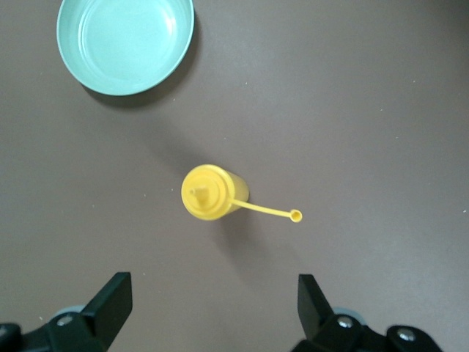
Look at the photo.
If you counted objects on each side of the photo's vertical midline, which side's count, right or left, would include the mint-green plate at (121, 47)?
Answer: left
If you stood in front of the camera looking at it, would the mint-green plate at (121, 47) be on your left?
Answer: no
